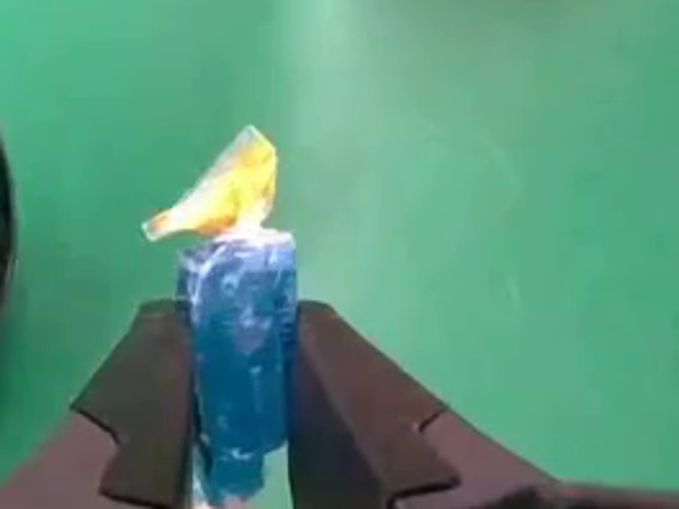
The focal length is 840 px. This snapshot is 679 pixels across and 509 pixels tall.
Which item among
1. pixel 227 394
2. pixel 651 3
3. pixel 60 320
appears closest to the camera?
pixel 227 394

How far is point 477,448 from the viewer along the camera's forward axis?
7.3 centimetres

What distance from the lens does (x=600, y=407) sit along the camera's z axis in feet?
1.14

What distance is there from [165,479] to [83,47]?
32.9cm

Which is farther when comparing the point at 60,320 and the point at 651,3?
the point at 651,3

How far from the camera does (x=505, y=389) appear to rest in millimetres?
342

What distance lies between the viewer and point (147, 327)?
96 millimetres

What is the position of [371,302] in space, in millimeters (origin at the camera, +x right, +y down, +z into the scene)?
(11, 19, 343)

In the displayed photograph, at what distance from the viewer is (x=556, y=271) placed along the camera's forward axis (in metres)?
0.36

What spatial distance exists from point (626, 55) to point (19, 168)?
0.905 feet

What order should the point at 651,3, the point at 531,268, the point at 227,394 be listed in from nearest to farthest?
the point at 227,394
the point at 531,268
the point at 651,3

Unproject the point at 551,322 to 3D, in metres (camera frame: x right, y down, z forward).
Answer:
(0.080, 0.026, 0.355)

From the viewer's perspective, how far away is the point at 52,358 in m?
0.31

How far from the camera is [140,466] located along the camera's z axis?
6.4cm

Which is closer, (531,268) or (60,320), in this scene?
(60,320)

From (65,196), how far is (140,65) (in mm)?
71

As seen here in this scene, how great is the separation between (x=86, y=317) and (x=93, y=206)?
47mm

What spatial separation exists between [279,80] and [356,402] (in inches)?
12.00

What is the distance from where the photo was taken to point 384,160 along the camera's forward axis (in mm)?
366

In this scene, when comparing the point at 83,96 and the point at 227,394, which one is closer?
the point at 227,394

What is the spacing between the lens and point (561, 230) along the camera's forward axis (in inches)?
14.57

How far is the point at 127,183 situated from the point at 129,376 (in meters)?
0.27

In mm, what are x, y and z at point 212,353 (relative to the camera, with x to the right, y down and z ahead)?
(-15, 12, 99)
